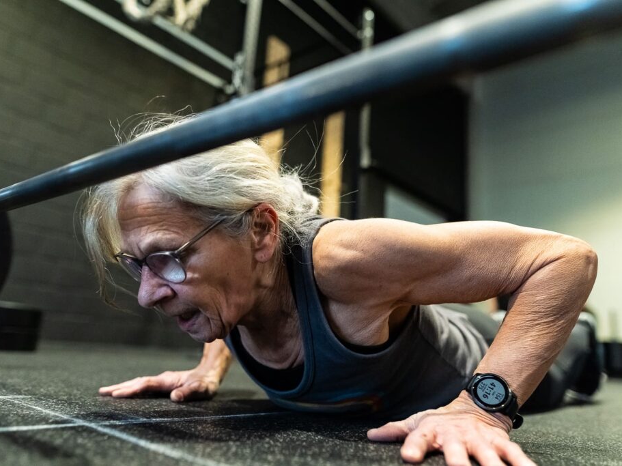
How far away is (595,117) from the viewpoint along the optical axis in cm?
544

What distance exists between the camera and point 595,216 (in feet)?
17.3

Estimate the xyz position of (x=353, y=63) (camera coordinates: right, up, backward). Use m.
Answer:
(0.04, 0.14, -0.43)

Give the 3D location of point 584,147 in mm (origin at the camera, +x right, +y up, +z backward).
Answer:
(2911, 910, -5434)

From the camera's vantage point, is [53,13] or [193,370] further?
[53,13]

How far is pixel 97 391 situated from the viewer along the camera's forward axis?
1.22m

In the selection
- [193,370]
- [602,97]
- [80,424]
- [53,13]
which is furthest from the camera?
[602,97]

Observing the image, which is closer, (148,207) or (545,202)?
(148,207)

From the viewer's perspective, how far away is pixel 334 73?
17.1 inches

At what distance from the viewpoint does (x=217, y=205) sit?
0.88 meters

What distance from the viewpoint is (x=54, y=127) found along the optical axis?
3044 mm

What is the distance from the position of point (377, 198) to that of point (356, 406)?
4.02 metres

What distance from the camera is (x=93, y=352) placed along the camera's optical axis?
8.70 ft

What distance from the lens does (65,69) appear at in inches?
122

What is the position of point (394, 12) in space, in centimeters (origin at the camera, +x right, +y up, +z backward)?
(87, 231, -531)

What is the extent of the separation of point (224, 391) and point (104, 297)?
52 centimetres

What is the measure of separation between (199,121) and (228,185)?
14.6 inches

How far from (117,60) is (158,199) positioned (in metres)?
2.90

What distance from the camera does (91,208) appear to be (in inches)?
41.3

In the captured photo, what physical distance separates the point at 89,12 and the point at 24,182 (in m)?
2.89

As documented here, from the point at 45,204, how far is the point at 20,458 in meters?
2.76

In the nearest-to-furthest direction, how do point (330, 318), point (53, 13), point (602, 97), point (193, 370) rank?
point (330, 318) → point (193, 370) → point (53, 13) → point (602, 97)
